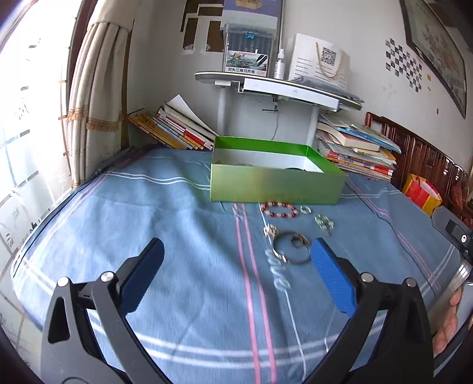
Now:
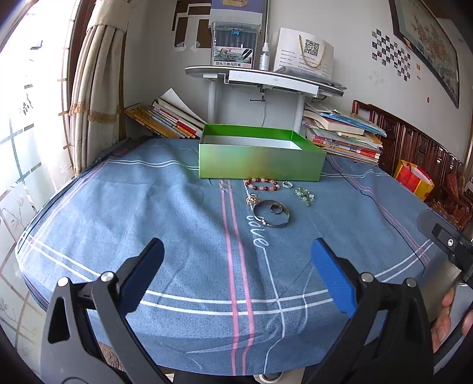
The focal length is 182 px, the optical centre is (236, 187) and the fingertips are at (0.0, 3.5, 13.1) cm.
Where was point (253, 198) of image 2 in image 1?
[272, 230]
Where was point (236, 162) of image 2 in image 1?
[251, 185]
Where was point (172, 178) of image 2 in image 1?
[180, 200]
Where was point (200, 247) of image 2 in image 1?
[216, 292]
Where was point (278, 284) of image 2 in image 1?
[301, 330]
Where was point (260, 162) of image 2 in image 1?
[277, 185]
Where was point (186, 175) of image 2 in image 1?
[195, 197]
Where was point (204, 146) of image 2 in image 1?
[217, 167]
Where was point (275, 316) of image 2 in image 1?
[298, 364]
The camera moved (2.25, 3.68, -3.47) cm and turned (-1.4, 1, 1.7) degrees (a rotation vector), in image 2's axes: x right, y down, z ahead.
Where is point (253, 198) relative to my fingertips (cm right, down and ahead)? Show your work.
In image 1: (272, 230)
Lens distortion: small
Without the rotation = (272, 230) rotated by (1.4, -1, -1.7) degrees = (270, 224)
Shift in y = 224 - 198 = 26 px
Pixels from centre = 224 - 187 = 37 px
Depth = (focal length · move down - pixels from centre · move ahead) / shift = (182 · 3.68 - 37 · (-3.47)) / 26 = (669.76 - (-128.39)) / 26 = 798.15 / 26 = 30.7 cm
Right of the camera = (x - centre x) · depth / focal length = (253 - 236) · 30.7 / 182 = 2.9 cm
Down from the camera = (y - centre y) · depth / focal length = (198 - 187) · 30.7 / 182 = 1.9 cm
Offset = (right, down, depth) - fingertips = (2.9, 1.9, 30.7) - (0.0, 3.5, 13.1) = (2.9, -1.6, 17.6) cm
Between the fingers? no
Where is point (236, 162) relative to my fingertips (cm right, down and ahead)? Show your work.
In image 1: (251, 185)
Lens distortion: small
Without the rotation = (251, 185) rotated by (1.4, -1, -1.7) degrees = (248, 180)
Shift in y = 180 - 162 = 18 px
Pixels from centre = 180 - 187 = -7 px
Depth = (focal length · move down - pixels from centre · move ahead) / shift = (182 · 3.68 - (-7) · (-3.47)) / 18 = (669.76 - 24.29) / 18 = 645.47 / 18 = 35.9 cm
Right of the camera = (x - centre x) · depth / focal length = (236 - 236) · 35.9 / 182 = 0.0 cm
Down from the camera = (y - centre y) · depth / focal length = (162 - 187) · 35.9 / 182 = -4.9 cm
Offset = (right, down, depth) - fingertips = (0.0, -4.9, 35.9) - (0.0, 3.5, 13.1) = (0.0, -8.4, 22.8) cm
Between the fingers? no
